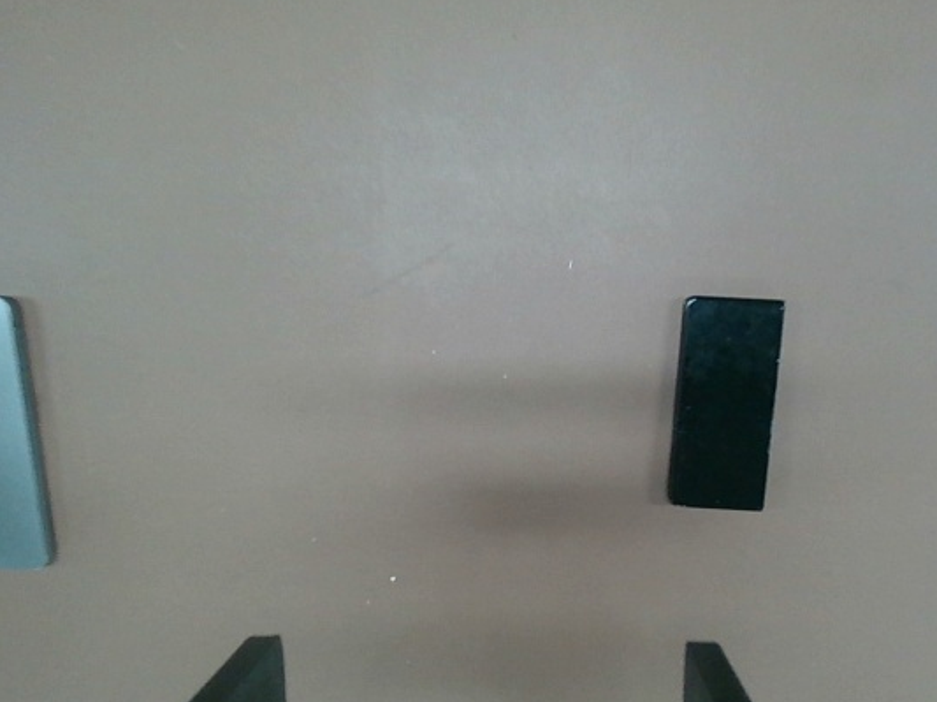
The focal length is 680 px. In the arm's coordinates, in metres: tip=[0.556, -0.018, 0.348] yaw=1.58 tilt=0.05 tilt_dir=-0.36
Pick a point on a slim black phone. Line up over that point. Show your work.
Slim black phone: at (728, 402)
Spot straight below the gripper: (525, 410)
Gap right in the picture ~ 0.150 m
Gap up in the picture ~ 0.007 m
Picture right, in the arm's axes = (cos(yaw), sin(yaw)) = (cos(1.58), sin(1.58)) = (-0.009, 1.000)
Picture up, in the arm's axes = (-sin(yaw), cos(yaw)) = (-1.000, -0.009)
Move = gap right * picture right + gap up * picture up = 0.150 * (-0.009, 1.000) + 0.007 * (-1.000, -0.009) = (-0.008, 0.150) m
Goal = tip + move = (0.556, -0.018) + (-0.008, 0.150) = (0.548, 0.132) m
Distance to move = sqrt((-0.008)**2 + 0.150**2) = 0.150 m
Lined up to begin with (within 0.02 m)? 0.150 >= 0.02, so no
